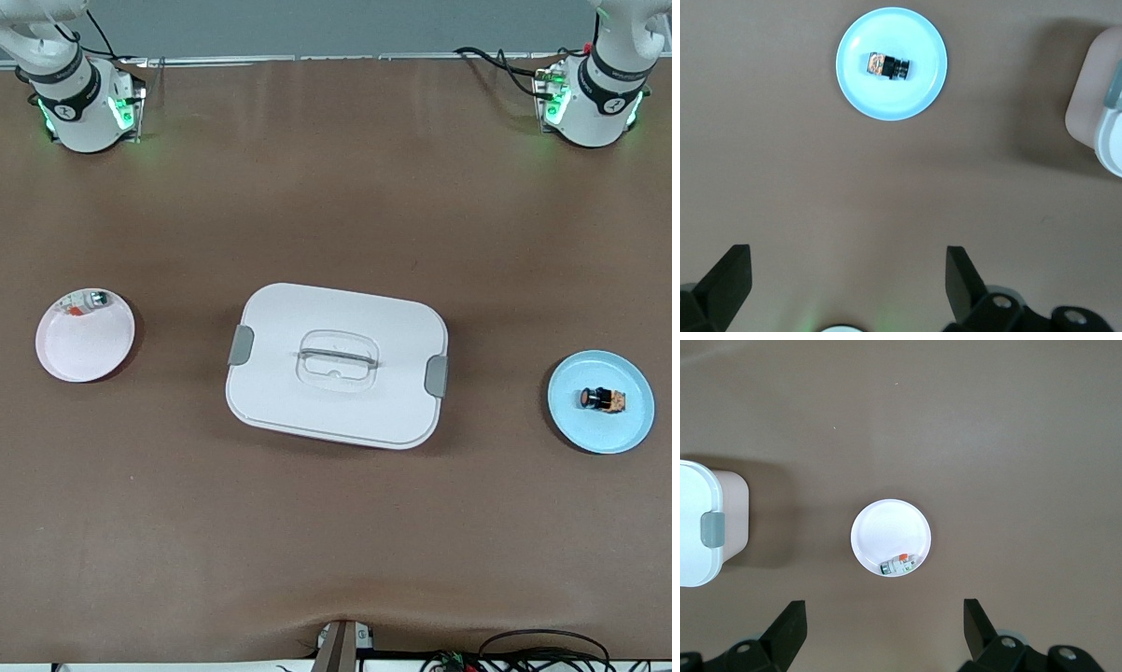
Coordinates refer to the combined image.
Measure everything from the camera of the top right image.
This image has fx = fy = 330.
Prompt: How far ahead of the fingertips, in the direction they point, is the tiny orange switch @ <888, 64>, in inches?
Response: 15.5 inches.

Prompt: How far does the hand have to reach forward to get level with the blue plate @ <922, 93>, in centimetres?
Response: 42.0 centimetres.

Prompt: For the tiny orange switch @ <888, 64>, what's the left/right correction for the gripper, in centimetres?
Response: Right: 4.1 centimetres.

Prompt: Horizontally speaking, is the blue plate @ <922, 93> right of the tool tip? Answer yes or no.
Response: Yes.

